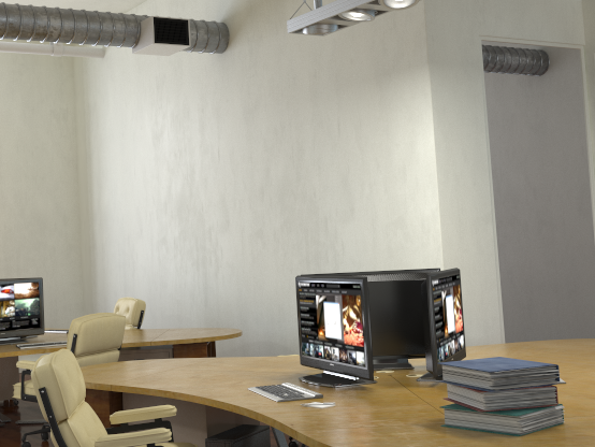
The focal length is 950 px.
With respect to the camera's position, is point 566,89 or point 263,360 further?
point 566,89

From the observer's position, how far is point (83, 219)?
12718mm

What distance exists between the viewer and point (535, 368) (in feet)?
12.1

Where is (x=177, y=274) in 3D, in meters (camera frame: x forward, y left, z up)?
(10.54, 1.34, -0.57)

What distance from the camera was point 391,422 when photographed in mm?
3902

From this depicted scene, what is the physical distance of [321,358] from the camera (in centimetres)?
523

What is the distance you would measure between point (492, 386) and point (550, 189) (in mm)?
9020

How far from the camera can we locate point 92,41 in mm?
8732

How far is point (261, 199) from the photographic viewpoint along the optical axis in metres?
9.12

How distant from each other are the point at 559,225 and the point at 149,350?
614 centimetres

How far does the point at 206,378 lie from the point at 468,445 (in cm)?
227

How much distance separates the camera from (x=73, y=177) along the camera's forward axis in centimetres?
1279

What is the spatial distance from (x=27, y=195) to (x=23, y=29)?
14.8 feet

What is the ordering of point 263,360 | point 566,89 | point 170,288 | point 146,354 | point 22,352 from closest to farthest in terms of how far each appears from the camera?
1. point 263,360
2. point 22,352
3. point 146,354
4. point 170,288
5. point 566,89

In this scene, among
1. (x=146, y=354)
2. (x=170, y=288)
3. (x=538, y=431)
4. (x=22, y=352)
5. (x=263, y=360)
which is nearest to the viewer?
(x=538, y=431)

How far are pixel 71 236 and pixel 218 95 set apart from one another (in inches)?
160

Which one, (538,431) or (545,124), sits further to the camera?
(545,124)

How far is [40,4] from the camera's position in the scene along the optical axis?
10831 mm

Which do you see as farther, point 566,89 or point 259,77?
point 566,89

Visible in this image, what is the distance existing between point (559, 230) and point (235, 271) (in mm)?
4692

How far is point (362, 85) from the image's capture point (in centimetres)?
784

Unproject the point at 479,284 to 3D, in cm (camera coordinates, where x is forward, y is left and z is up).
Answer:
(737, -135, -45)

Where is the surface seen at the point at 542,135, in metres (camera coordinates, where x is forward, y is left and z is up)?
(12.34, -3.07, 1.11)
